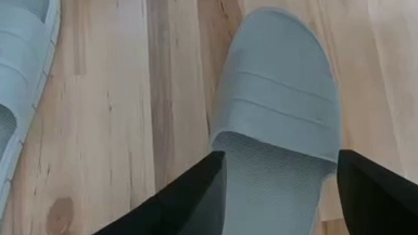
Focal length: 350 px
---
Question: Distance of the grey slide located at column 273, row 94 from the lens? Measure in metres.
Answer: 0.247

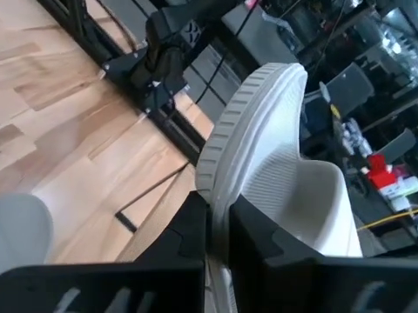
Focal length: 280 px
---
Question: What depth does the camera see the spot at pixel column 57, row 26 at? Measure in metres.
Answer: 0.498

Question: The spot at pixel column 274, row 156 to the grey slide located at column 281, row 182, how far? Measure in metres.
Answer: 0.016

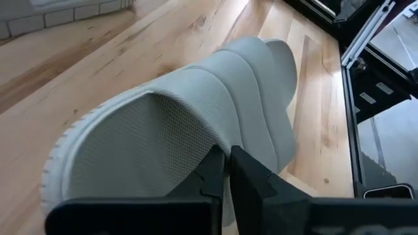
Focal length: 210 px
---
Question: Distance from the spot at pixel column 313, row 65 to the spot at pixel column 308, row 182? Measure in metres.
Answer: 0.237

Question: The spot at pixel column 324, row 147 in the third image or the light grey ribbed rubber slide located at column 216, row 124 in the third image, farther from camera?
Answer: spot at pixel column 324, row 147 in the third image

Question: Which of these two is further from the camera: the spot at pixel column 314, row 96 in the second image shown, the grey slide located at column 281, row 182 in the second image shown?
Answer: spot at pixel column 314, row 96 in the second image shown

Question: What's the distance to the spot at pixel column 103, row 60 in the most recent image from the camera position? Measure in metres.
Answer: 0.195

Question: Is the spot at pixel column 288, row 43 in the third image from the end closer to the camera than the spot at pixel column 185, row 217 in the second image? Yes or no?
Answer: No.

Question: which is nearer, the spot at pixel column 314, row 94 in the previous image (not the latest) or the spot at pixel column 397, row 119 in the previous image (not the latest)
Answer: spot at pixel column 314, row 94 in the previous image (not the latest)

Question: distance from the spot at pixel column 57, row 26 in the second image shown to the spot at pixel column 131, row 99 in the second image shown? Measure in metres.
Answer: 0.188

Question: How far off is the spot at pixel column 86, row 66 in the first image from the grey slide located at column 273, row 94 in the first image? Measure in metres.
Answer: 0.150

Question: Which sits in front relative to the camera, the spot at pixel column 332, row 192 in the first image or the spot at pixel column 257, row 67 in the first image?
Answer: spot at pixel column 257, row 67 in the first image

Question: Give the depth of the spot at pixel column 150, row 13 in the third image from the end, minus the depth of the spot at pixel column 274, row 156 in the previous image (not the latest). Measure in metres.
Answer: 0.157

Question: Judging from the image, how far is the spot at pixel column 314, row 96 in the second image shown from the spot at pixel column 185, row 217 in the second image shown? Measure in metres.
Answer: 3.291

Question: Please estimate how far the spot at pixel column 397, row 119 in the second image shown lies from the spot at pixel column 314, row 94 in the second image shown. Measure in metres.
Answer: 1.386

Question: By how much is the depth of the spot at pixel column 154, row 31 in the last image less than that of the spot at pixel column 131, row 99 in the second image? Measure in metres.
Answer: 0.289

